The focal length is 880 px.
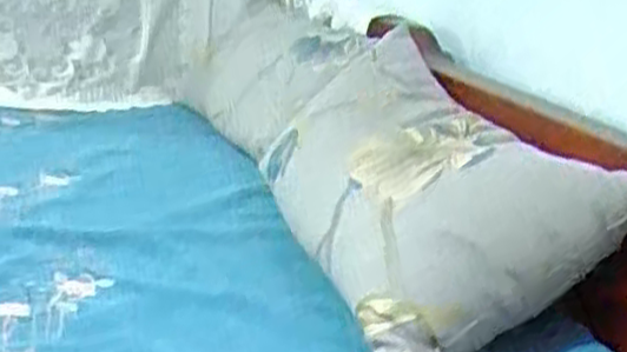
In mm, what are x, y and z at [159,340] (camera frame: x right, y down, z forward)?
(-150, 161, 855)

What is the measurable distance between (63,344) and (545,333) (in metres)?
0.476

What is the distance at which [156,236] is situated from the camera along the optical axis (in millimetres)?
1178

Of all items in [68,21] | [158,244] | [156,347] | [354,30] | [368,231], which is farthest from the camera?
[68,21]

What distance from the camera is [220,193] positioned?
1.301 metres

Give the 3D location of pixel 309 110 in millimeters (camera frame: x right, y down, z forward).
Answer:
(-6, -92, 1235)

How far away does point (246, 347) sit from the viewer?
85.8 centimetres

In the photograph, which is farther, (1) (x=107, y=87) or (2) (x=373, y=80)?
(1) (x=107, y=87)

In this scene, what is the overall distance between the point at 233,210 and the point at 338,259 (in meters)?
0.309

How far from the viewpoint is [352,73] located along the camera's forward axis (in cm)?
128.6

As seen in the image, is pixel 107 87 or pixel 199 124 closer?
pixel 199 124

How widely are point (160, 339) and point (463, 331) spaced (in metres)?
0.294

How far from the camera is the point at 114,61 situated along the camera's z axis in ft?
5.518

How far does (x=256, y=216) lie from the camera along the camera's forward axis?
125.1cm

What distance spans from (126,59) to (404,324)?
1.074 meters

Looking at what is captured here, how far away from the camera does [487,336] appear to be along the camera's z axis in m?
0.859

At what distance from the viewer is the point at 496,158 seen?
929mm

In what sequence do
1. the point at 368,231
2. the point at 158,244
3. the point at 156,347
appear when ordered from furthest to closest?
the point at 158,244
the point at 368,231
the point at 156,347

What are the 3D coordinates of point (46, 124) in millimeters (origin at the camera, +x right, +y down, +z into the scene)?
(-469, -91, 1542)

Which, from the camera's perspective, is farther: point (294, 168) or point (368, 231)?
point (294, 168)

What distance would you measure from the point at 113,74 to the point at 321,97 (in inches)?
25.24

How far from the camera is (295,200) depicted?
1.140 m

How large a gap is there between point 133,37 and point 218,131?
1.245 feet
